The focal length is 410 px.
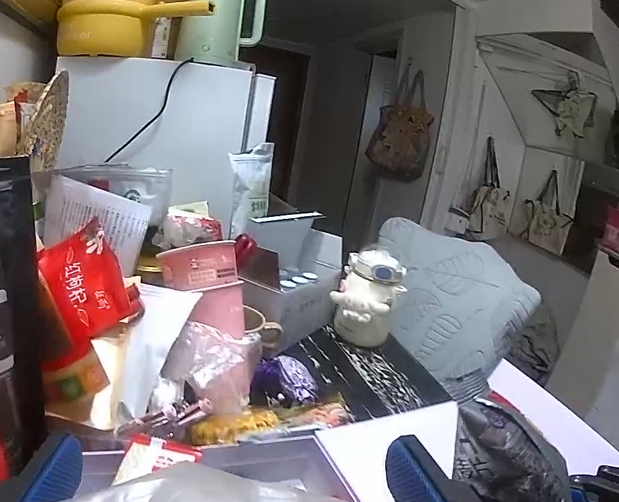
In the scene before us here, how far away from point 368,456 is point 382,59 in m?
3.19

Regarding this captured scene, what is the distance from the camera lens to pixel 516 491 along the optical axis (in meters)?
0.12

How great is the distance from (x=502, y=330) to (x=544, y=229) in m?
2.13

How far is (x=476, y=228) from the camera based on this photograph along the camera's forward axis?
6.653 ft

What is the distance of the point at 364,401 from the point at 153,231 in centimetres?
35.9

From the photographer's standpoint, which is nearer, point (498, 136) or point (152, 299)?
point (152, 299)

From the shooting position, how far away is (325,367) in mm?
588

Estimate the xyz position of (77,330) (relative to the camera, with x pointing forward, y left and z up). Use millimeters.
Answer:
(265, 170, -56)

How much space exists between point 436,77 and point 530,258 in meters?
1.12

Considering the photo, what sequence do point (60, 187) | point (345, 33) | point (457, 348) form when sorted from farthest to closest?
1. point (345, 33)
2. point (457, 348)
3. point (60, 187)

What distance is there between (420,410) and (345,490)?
0.15m

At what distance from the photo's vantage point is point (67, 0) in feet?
2.25

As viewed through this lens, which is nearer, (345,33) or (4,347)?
(4,347)

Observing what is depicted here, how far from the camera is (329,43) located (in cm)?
349.9

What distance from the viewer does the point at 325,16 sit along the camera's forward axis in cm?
269.8

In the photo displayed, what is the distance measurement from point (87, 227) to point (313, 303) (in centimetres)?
36.1

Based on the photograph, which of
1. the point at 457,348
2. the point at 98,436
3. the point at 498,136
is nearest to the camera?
the point at 98,436

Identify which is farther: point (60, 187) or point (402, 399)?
point (402, 399)

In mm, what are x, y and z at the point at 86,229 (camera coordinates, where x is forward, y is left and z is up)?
(425, 254, 32)

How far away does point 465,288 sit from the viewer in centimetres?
70.8

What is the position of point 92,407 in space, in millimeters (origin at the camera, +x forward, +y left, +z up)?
(289, 179, -128)

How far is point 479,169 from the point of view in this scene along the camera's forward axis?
204.6 centimetres

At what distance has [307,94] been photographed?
382.8 centimetres
